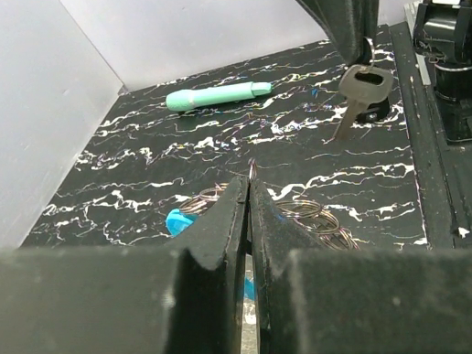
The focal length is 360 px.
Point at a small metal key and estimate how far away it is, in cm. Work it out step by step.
Location: (366, 85)
Edges: (339, 83), (365, 109)
Apparent span = √((365 − 339)² + (109 − 83)²) = 37 px
Actual span ≈ 1.9 cm
Distance from the camera = focal length × actual span / apparent span = 360 × 1.9 / 37 = 18.5 cm
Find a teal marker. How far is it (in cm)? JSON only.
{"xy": [185, 99], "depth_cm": 75.7}
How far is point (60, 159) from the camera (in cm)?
79.9
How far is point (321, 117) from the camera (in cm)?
59.9
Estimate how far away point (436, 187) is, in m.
0.437
